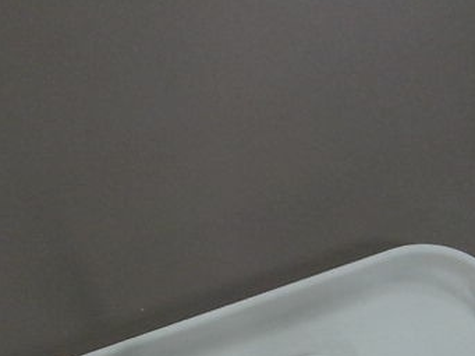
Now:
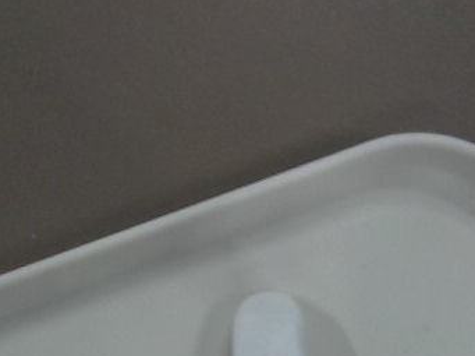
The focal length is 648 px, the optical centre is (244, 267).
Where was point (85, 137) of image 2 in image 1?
[183, 238]
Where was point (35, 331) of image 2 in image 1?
out of view
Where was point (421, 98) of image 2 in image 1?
[426, 216]
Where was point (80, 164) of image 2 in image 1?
[178, 257]
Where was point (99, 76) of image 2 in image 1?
[194, 193]
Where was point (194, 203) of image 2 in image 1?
[261, 288]
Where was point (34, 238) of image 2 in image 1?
[143, 311]
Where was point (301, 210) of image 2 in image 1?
[340, 295]
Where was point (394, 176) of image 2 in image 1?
[408, 273]
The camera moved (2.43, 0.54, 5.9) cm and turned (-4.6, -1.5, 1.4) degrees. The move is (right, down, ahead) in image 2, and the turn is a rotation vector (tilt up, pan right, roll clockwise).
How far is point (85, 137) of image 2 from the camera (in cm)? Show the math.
Match in image 1: (183, 238)
Lens distortion: small
Corrected for the turn = (183, 238) rotated by (4.6, 1.5, -1.4) degrees = (198, 187)
Parallax in x = 198 - 85 = 113 px
Pixels from centre = 198 - 244 = -46 px
Depth = (focal length * move right - pixels from centre * move ahead) / parallax = (648 * 2.43 - (-46) * 5.9) / 113 = (1574.64 - (-271.4)) / 113 = 1846.04 / 113 = 16.3 cm
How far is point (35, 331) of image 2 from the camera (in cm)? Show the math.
Match in image 1: out of view, so can't triangulate
Depth by eye: about 16.0 cm
